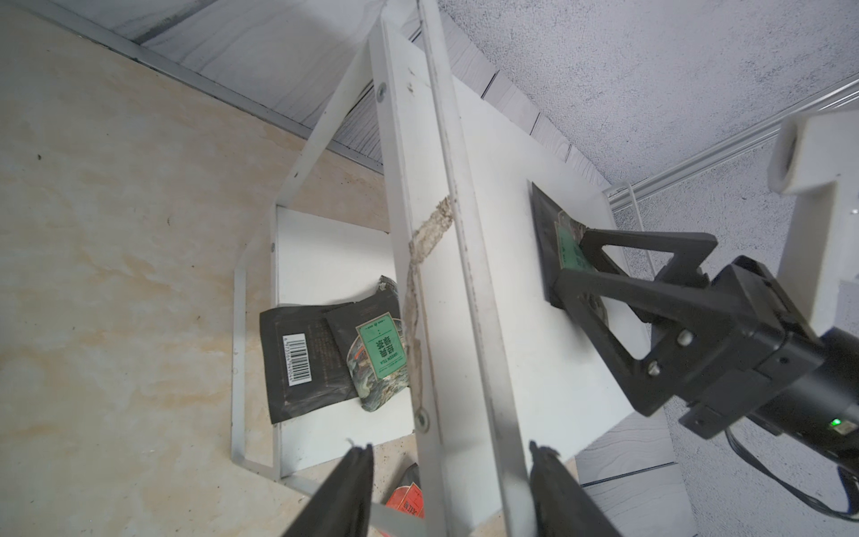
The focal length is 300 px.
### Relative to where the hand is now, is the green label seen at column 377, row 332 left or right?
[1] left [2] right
[1] left

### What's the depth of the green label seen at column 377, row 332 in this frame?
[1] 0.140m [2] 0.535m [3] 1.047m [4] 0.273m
[4] 0.273m

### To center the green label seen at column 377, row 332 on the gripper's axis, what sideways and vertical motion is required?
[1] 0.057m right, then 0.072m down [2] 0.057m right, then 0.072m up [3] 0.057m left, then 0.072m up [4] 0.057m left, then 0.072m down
[4] 0.057m left, then 0.072m down

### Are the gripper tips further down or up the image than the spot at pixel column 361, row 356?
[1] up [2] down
[2] down

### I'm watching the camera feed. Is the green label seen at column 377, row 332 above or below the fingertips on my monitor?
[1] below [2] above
[2] above

